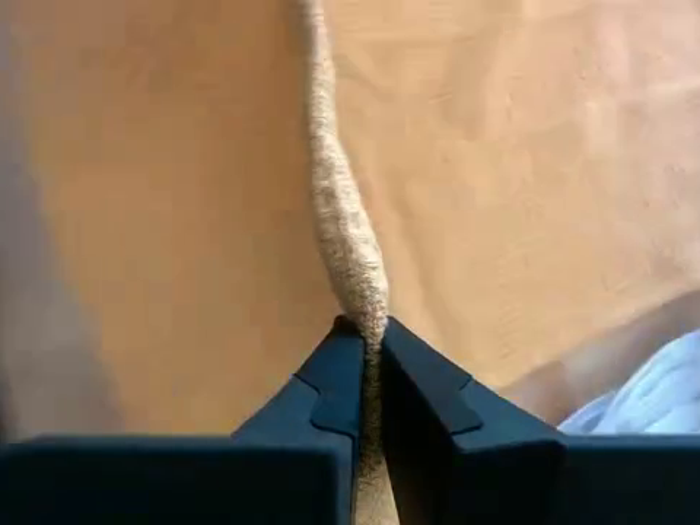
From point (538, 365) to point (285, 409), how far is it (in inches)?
10.91

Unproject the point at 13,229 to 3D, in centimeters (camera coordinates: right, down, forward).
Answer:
(-15.7, -1.5, 21.5)

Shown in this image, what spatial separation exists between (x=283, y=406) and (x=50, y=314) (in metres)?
0.199

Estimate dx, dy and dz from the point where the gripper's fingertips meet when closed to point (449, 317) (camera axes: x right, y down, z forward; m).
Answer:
(0.053, 0.014, 0.178)

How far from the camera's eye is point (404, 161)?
0.294 m

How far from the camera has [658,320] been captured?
0.347m

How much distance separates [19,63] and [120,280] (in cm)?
12.0

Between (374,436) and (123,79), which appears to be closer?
(374,436)

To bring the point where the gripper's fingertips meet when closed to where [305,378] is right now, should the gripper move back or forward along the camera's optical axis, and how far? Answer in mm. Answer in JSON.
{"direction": "back", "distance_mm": 36}

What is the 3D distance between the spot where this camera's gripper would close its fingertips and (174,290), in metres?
0.158

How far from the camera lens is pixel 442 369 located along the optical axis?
0.078 m

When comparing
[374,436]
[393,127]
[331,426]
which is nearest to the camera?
[331,426]

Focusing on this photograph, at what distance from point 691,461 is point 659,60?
1.516 feet

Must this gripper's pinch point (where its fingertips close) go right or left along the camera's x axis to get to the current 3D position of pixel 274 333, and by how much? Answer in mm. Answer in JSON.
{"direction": "left", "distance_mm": 47}

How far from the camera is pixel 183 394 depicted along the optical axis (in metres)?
0.229

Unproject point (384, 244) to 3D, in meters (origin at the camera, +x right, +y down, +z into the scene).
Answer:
(0.020, -0.011, 0.280)

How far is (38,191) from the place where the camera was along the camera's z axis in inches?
8.71

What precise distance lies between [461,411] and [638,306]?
338 mm

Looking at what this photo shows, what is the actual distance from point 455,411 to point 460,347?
23.1 centimetres

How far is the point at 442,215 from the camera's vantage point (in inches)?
11.71

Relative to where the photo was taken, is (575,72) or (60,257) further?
(575,72)

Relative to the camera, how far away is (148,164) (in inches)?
9.47

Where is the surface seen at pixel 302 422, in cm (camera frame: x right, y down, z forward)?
(-0.6, 2.1, 6.1)

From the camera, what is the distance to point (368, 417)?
0.309ft

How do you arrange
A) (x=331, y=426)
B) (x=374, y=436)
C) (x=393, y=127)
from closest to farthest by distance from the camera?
(x=331, y=426) < (x=374, y=436) < (x=393, y=127)

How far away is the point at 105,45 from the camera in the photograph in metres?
0.243

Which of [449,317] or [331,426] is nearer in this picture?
[331,426]
